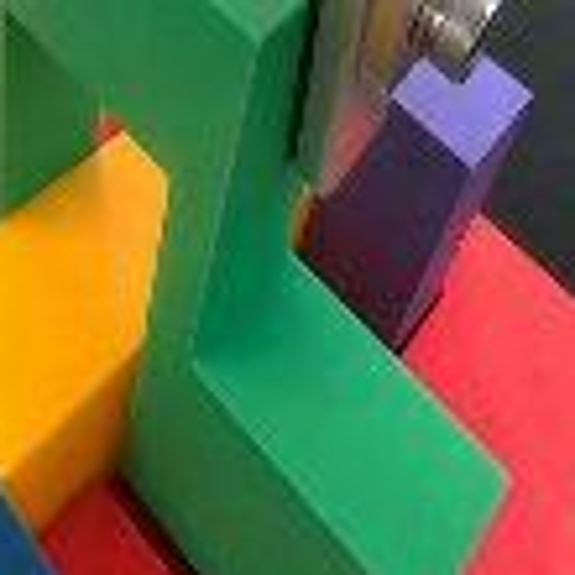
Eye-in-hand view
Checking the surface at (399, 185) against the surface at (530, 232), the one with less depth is the surface at (399, 185).
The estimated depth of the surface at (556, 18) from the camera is 30.1 centimeters.
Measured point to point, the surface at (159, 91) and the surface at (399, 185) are 8.6 centimeters apart.
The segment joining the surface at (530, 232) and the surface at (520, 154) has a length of 2.3 centimeters.
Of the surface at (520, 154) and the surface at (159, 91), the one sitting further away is the surface at (520, 154).
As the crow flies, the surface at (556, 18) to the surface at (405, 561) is 21.4 centimeters.
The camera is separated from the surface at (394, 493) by 13.6 centimeters.
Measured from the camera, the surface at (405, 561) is 13.0 centimeters away.
